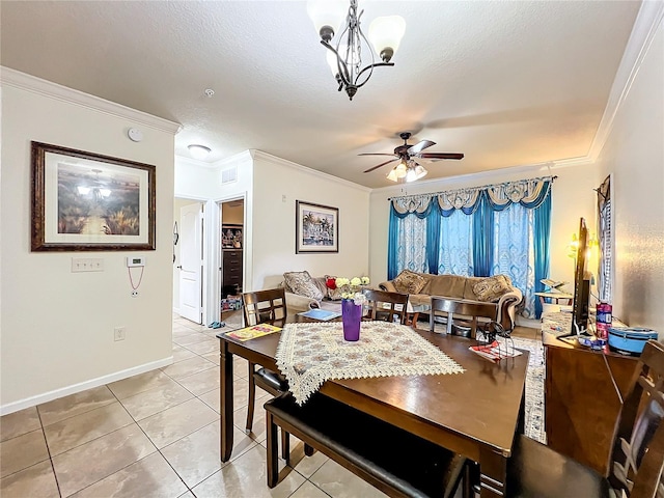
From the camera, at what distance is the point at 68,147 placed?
2.50 meters

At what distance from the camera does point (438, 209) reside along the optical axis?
17.9 feet

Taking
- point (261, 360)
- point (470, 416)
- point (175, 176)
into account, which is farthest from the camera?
point (175, 176)

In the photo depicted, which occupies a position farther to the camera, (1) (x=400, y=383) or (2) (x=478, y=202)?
(2) (x=478, y=202)

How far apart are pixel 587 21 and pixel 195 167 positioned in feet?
14.8

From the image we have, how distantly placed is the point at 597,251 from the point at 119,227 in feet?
18.2

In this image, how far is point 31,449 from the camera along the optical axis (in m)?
1.83

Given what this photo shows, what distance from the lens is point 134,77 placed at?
7.50ft

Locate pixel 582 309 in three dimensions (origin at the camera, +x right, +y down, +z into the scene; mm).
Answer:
(1633, 396, 1893)

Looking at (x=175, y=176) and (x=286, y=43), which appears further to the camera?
(x=175, y=176)

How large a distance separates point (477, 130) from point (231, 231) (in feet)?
18.2

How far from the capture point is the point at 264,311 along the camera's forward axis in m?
2.29

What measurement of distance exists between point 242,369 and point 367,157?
3.28m

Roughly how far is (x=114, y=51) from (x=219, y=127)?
4.08 feet

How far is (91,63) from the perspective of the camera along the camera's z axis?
212 centimetres

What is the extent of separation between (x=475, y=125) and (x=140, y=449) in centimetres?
399

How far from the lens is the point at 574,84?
2332 millimetres

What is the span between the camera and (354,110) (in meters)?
2.80

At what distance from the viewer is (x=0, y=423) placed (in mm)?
2098

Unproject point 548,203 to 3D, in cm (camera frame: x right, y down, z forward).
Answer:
(332, -69, 445)

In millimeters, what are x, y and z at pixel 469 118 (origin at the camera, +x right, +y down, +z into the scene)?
(1404, -1330, 2965)

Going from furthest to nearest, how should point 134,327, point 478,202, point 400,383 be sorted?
point 478,202, point 134,327, point 400,383

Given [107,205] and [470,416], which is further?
[107,205]
